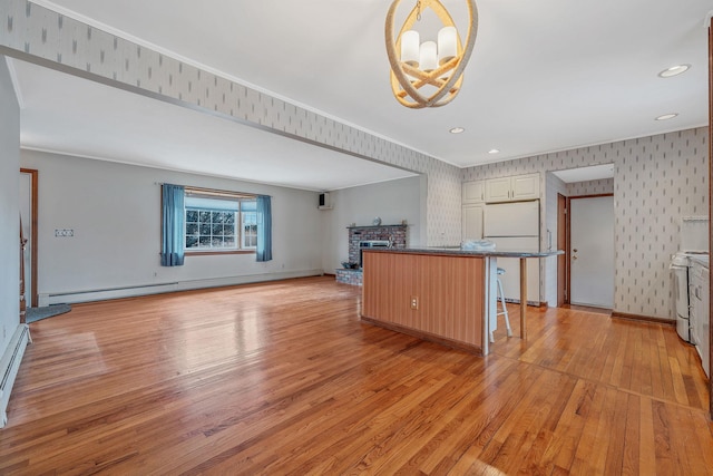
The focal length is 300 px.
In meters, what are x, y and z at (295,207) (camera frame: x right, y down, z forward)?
(-1.70, -0.84, 8.46)

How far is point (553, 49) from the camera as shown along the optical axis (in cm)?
229

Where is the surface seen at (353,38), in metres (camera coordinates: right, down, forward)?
(-0.02, -1.44, 2.18)

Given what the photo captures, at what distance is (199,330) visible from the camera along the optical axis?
361cm

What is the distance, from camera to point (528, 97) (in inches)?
120

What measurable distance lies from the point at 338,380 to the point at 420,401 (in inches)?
25.3

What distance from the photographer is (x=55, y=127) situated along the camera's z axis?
3896 mm

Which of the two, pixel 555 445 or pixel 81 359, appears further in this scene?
pixel 81 359

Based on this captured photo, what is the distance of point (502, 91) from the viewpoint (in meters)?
2.95

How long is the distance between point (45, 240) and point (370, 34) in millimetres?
6015

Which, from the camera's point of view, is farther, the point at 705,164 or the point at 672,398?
the point at 705,164

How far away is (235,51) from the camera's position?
2.34 metres

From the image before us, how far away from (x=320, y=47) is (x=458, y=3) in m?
1.00

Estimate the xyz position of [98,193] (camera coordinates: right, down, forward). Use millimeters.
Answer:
(-4591, -793, 5367)

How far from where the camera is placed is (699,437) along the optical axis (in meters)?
1.66

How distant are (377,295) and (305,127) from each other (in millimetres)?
2174

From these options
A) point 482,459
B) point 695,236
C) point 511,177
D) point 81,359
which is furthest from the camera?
point 511,177

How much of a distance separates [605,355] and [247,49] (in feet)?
13.5

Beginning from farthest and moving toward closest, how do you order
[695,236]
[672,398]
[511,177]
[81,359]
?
1. [511,177]
2. [695,236]
3. [81,359]
4. [672,398]

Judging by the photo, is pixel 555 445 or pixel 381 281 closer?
pixel 555 445

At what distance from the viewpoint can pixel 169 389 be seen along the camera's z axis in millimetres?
2189

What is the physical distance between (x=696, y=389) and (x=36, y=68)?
18.9 feet

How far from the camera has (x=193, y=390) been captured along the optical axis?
2176mm
